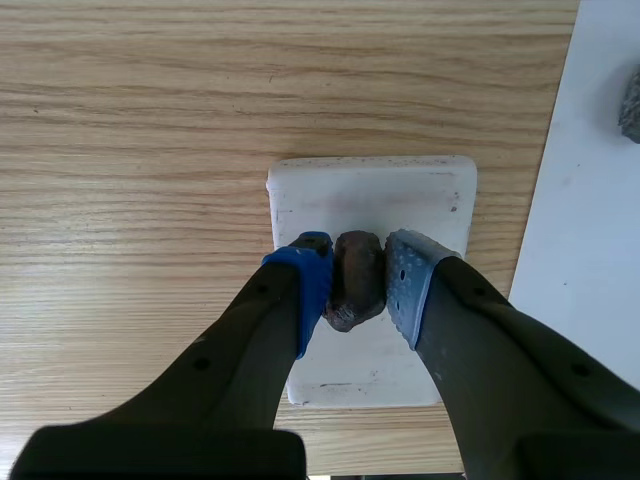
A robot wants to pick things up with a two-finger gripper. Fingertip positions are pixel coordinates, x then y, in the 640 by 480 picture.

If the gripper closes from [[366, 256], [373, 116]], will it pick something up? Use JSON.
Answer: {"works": true}

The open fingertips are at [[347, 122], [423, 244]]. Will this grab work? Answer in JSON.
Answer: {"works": false, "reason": "finger_hits_object"}

